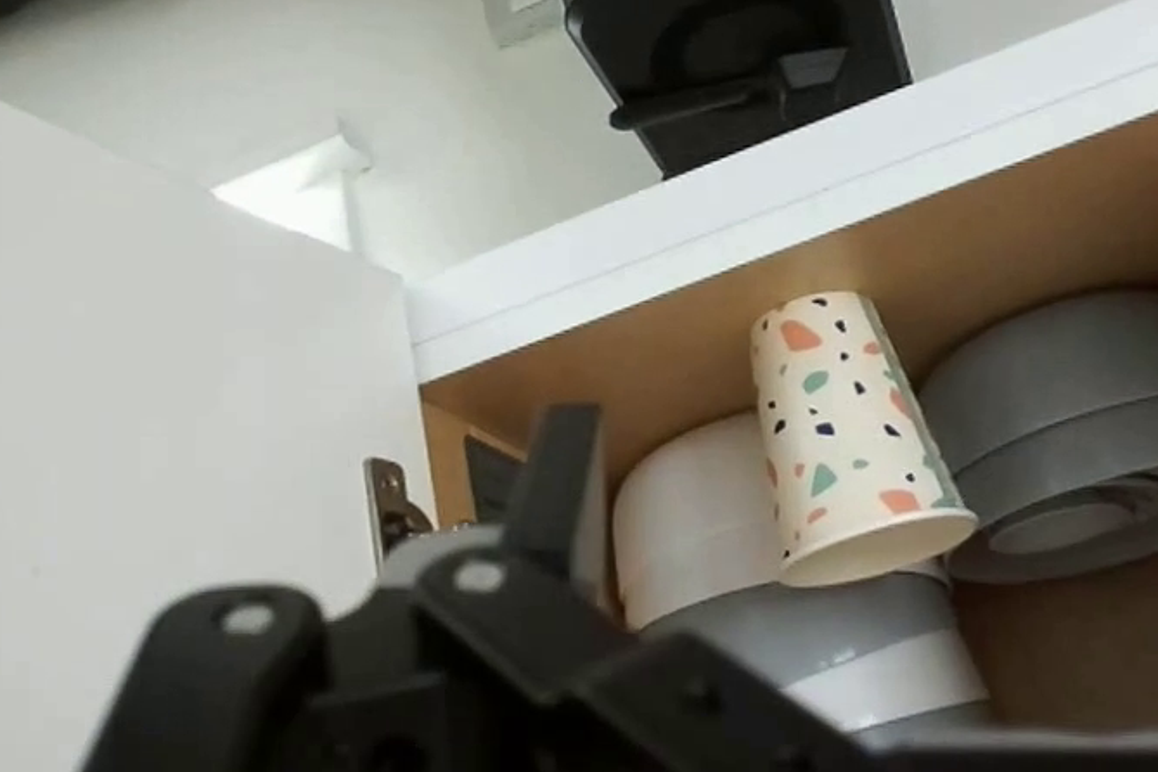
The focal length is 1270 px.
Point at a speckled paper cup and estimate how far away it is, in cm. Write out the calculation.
Position in the image: (842, 428)
Edges: (764, 448), (927, 425)
Apparent size = √((927 − 764)² + (448 − 425)²) = 165 px
True size ≈ 6.9 cm
Depth = focal length × true size / apparent size = 1270 × 6.9 / 165 = 53.1 cm
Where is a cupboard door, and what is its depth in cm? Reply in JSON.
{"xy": [19, 418], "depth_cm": 34.8}
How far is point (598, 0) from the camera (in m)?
0.673
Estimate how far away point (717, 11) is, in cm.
70.0
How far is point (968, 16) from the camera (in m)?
0.922
